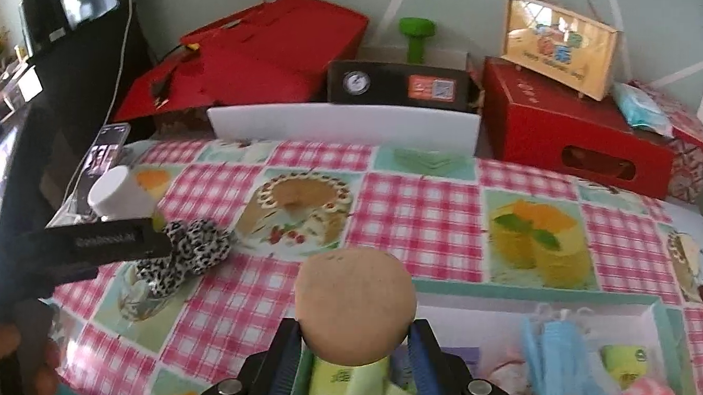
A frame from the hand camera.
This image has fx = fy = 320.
Q: please estimate depth for the green dumbbell
A: 19.0 inches.
Q: I'm wondering whether the round tan soft ball is less wide than 3 inches.
A: Yes.
Q: Estimate the camera's range to the round tan soft ball.
A: 4.5 inches.
